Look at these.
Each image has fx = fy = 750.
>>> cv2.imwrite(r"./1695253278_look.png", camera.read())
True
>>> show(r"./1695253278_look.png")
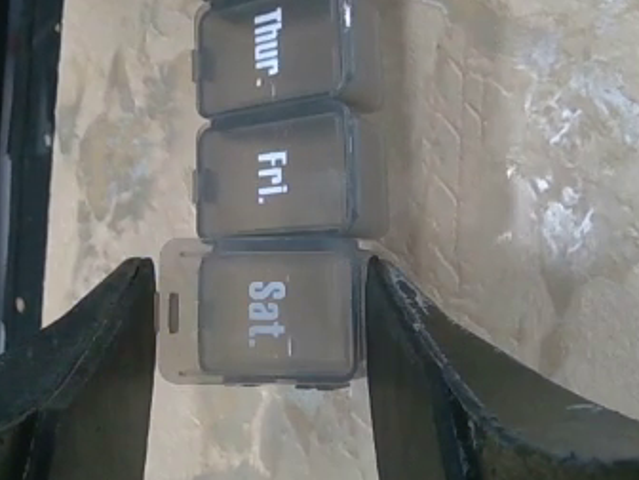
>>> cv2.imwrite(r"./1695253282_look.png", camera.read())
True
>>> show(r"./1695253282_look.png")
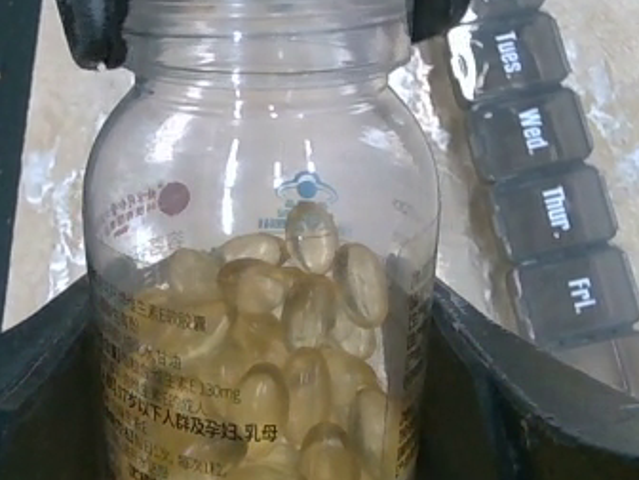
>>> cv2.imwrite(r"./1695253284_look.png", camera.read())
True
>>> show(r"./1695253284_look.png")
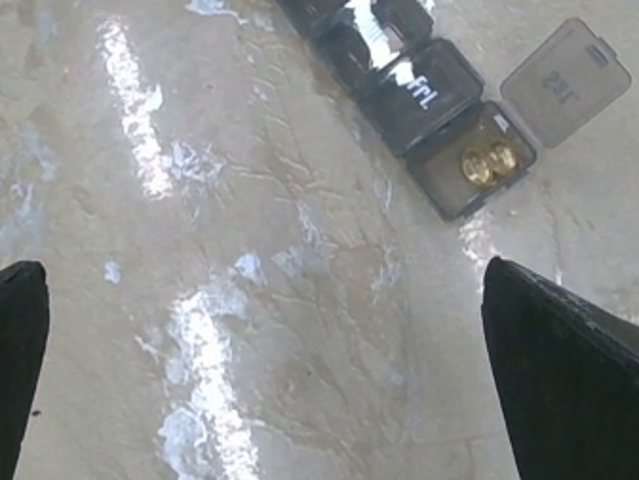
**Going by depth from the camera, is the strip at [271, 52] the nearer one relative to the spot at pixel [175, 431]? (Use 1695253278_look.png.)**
Yes

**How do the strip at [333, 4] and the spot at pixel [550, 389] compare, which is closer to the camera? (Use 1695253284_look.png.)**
The spot at pixel [550, 389]

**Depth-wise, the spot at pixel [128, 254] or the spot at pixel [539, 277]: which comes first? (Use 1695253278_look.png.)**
The spot at pixel [539, 277]

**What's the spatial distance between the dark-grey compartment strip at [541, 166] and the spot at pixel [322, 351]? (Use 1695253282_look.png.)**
183 mm

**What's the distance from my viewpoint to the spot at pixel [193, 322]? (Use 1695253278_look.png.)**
158 mm

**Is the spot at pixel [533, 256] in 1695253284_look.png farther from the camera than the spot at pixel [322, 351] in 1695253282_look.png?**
Yes

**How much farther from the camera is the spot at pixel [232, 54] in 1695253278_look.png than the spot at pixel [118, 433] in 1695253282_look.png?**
58 mm

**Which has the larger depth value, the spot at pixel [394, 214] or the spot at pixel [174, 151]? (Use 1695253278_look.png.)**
The spot at pixel [174, 151]

